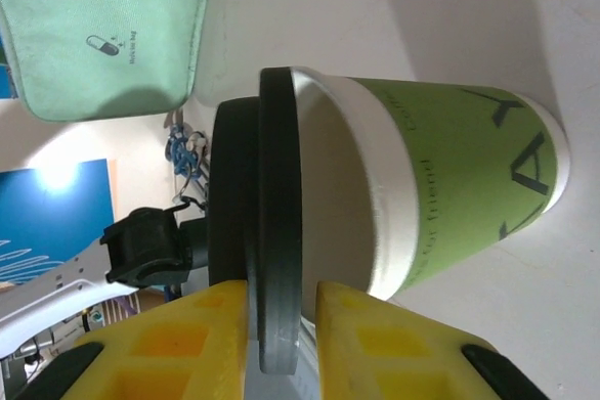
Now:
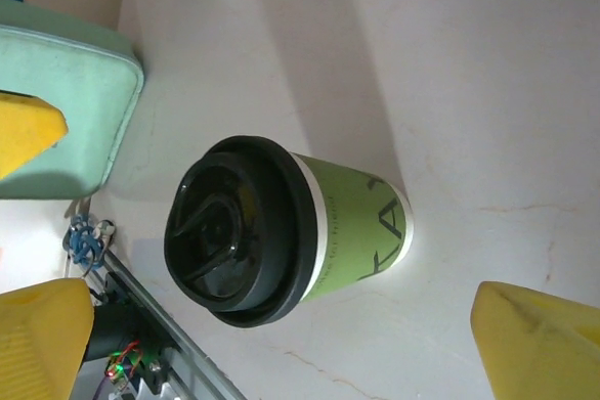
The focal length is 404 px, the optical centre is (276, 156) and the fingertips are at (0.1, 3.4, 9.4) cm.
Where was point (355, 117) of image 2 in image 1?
out of view
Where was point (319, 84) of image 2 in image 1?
out of view
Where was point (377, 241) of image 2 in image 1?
[506, 208]
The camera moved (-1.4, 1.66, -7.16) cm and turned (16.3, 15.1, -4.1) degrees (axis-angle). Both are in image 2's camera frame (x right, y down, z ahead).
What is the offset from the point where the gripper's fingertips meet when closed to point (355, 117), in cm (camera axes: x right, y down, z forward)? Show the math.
In image 1: out of view, so can't triangulate
Estimated depth ≈ 28.7 cm
Right of the camera = (x - centre x) · depth / focal length = (355 - 276) · 28.7 / 404 = 5.6 cm
Down from the camera = (y - centre y) · depth / focal length = (117 - 156) · 28.7 / 404 = -2.8 cm
Offset = (right, down, depth) - fingertips = (5.6, -2.8, 28.7) - (0.1, 3.4, 9.4) = (5.5, -6.2, 19.3) cm
Is that point where the fingertips would close? no
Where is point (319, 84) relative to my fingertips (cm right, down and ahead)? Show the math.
In image 1: out of view, so can't triangulate
Estimated depth ≈ 31.5 cm
Right of the camera = (x - centre x) · depth / focal length = (319 - 276) · 31.5 / 404 = 3.4 cm
Down from the camera = (y - centre y) · depth / focal length = (84 - 156) · 31.5 / 404 = -5.6 cm
Offset = (right, down, depth) - fingertips = (3.4, -5.6, 31.5) - (0.1, 3.4, 9.4) = (3.3, -9.0, 22.1) cm
Is that point where the fingertips would close? no
